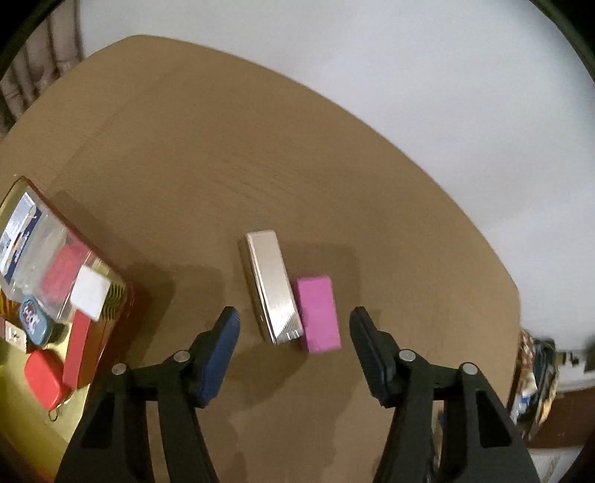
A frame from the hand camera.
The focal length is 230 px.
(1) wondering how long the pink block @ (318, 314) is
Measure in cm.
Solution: 5.8
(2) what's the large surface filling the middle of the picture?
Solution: a brown tabletop
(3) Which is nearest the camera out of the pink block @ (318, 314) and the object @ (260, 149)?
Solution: pink block
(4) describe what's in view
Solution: A two-fingered gripper is over a brown table with two small blocks side by side, one metallic and one magenta, and an open container of small items on the left.
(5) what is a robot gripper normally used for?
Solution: It's used to grasp and move objects.
